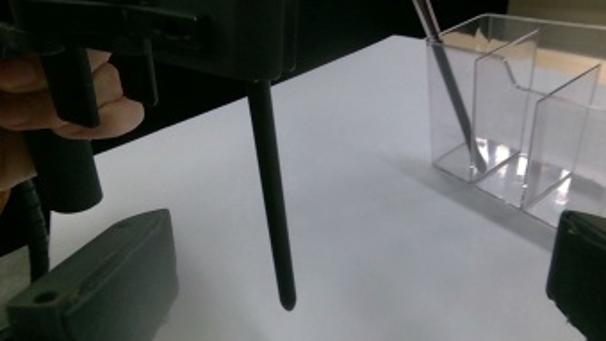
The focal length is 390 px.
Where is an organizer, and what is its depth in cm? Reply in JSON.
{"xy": [553, 93], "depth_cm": 21.3}
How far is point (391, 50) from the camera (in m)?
0.54
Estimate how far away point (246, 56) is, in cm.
10.4
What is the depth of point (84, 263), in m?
0.07
